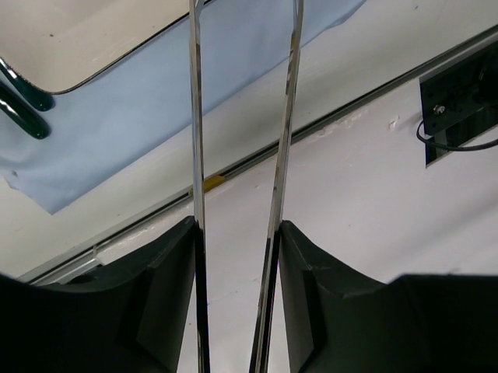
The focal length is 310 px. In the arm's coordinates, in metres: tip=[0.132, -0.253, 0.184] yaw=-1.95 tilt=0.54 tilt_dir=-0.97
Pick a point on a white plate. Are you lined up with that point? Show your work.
White plate: pixel (57, 43)
Going straight down, the gripper lands at: (187, 133)
Error right in the image ≈ -0.092 m
Error up in the image ≈ 0.081 m
Image right, in the arm's axes = (cos(yaw), sin(yaw)) = (cos(-1.95), sin(-1.95)) = (-0.370, -0.929)
Image up, in the arm's axes = (-sin(yaw), cos(yaw)) = (0.929, -0.370)
Move = error right · image right + error up · image up = -0.092 · (-0.370, -0.929) + 0.081 · (0.929, -0.370) = (0.109, 0.055) m
Goal = tip + move = (0.132, -0.253) + (0.109, 0.055) = (0.241, -0.198) m
Length of the move = √(0.109² + 0.055²) = 0.122 m
Lined up (within 0.02 m)? 0.122 ≥ 0.02, so no
